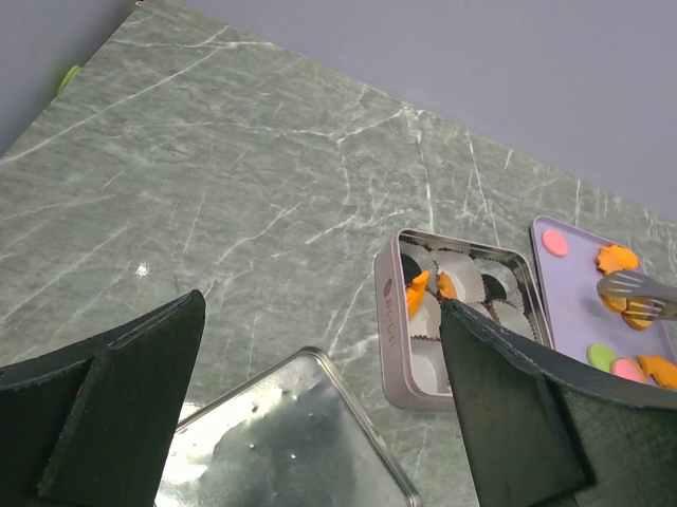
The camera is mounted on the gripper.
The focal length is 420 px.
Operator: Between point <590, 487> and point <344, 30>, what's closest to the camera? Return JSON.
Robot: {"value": "point <590, 487>"}
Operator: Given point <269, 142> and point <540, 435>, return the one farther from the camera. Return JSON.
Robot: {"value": "point <269, 142>"}
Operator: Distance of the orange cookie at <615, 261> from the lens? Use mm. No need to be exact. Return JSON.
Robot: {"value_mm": 629}
